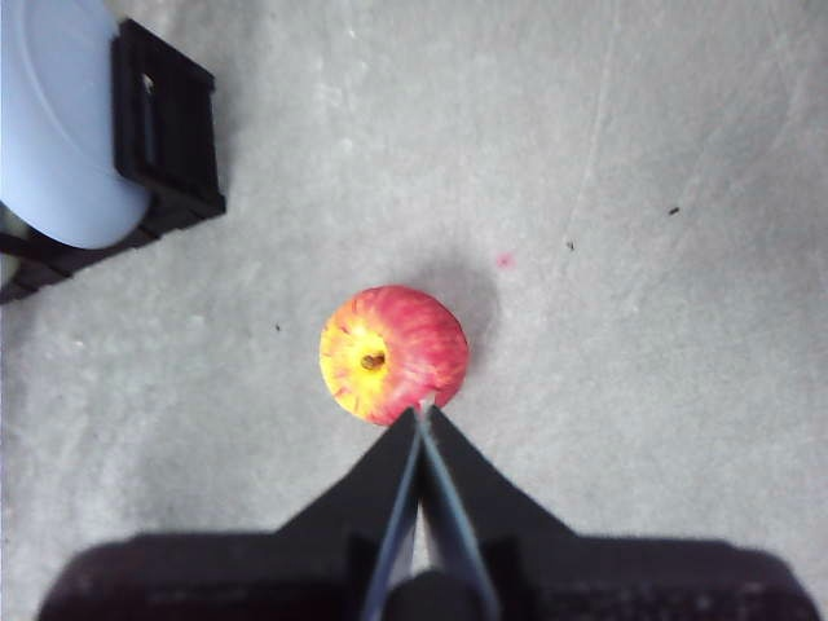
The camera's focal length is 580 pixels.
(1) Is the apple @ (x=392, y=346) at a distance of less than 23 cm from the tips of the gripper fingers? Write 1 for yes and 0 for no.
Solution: 1
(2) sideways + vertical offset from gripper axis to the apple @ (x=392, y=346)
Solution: left by 1.5 cm; down by 4.6 cm
